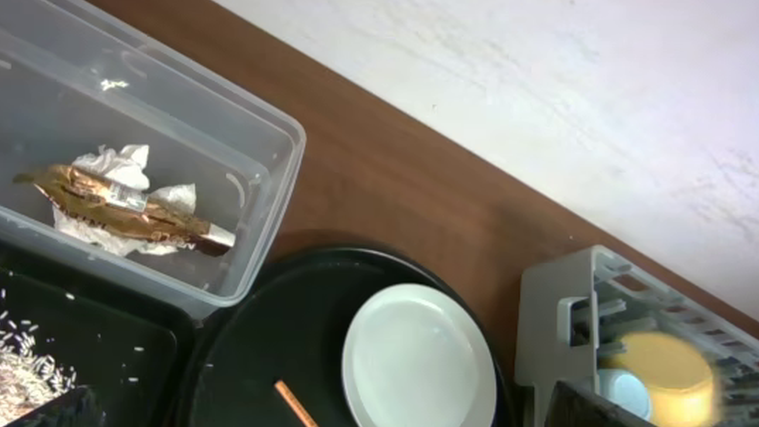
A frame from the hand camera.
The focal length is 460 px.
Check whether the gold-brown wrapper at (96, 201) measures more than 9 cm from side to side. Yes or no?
No
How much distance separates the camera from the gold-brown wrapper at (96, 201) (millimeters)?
365 mm
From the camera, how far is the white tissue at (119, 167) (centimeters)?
38.0 cm
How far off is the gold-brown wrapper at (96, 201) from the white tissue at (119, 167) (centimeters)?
3.5 cm
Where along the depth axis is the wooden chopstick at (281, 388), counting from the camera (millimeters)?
426 mm
